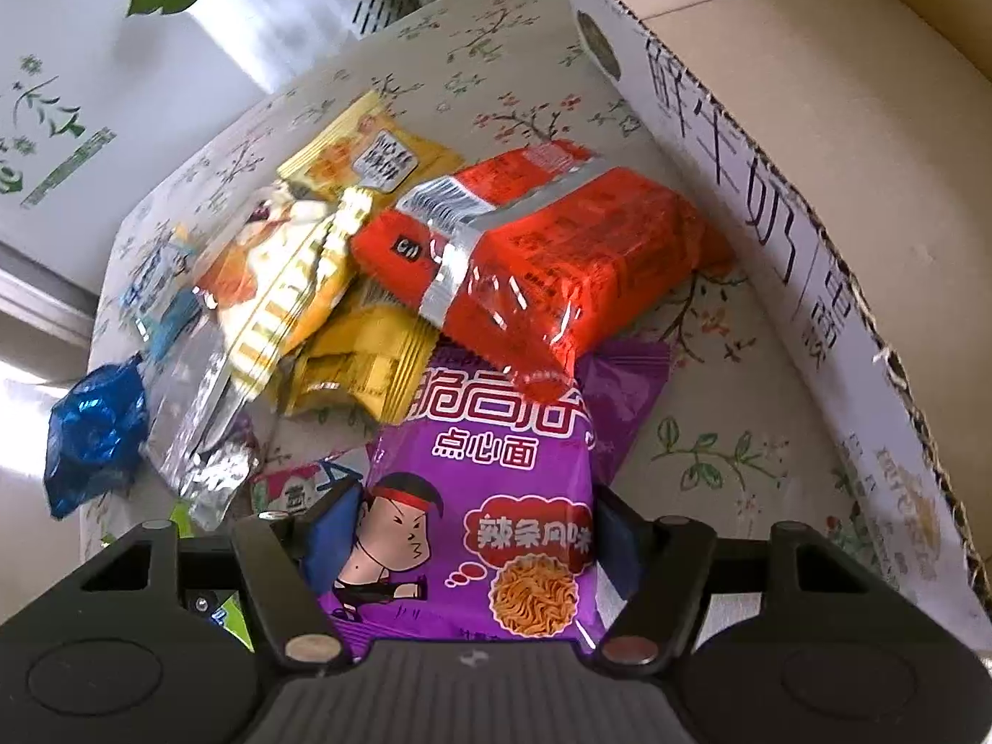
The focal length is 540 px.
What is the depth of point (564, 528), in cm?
11.7
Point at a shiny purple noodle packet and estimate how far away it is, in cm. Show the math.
Location: (489, 496)
Edge pixels: (359, 514), (593, 502)
Size in the image = sqrt((593 - 359)^2 + (514 - 502)^2) = 234 px
Actual size: about 5.6 cm
Distance = focal length * actual size / size in the image = 540 * 5.6 / 234 = 12.9 cm
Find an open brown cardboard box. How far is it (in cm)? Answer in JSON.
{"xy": [850, 164], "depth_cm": 15.6}
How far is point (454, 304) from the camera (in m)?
0.150
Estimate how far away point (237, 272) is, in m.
0.175
